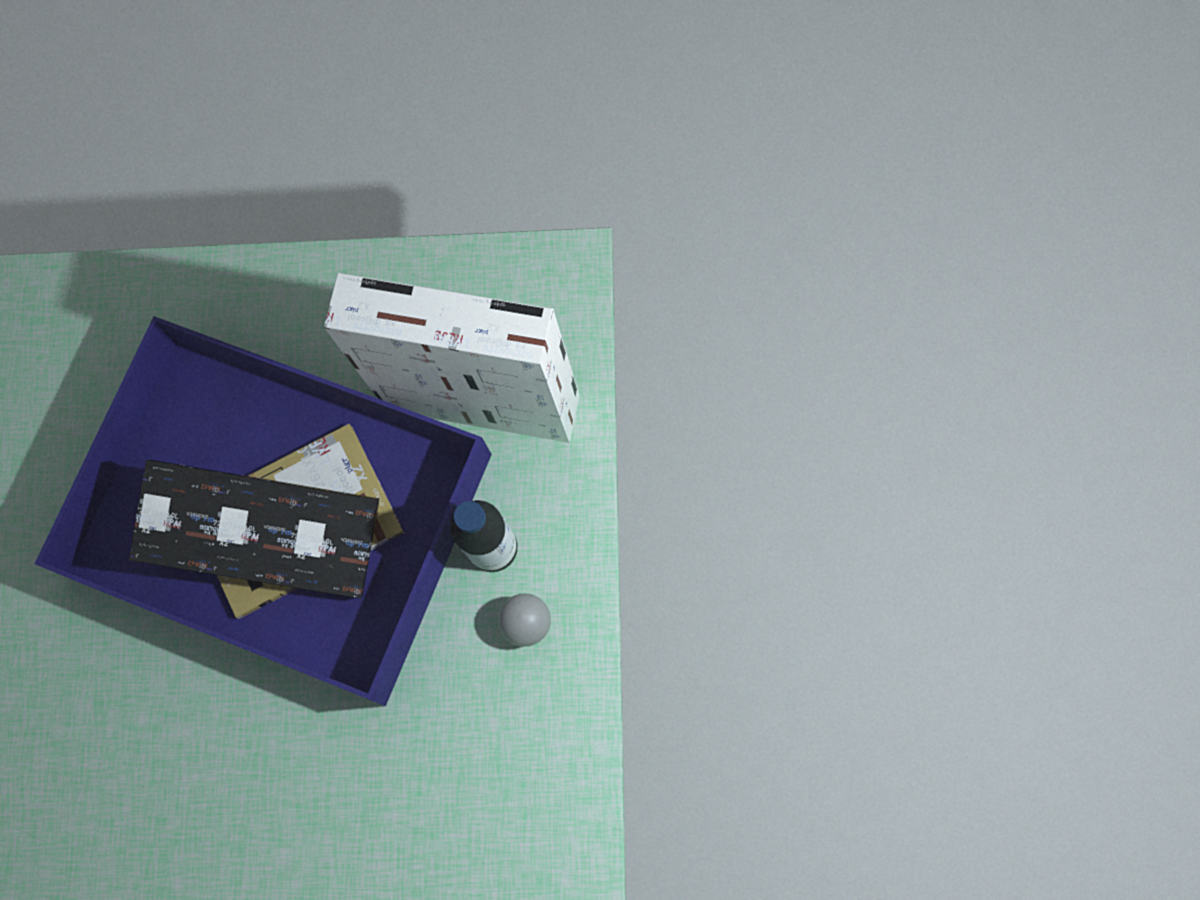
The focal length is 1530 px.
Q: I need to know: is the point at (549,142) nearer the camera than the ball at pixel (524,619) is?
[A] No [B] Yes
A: [A]
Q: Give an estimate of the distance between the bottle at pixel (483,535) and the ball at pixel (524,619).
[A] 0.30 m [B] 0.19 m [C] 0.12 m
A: [C]
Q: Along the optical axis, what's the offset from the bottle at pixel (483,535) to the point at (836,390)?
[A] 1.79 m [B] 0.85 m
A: [B]
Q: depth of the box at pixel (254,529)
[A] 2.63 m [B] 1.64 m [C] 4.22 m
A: [B]
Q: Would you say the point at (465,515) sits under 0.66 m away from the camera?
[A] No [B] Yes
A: [A]
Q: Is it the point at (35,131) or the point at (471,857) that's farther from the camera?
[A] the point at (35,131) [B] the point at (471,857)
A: [A]
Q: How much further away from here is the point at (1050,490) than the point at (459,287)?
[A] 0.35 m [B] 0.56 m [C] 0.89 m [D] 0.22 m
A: [B]
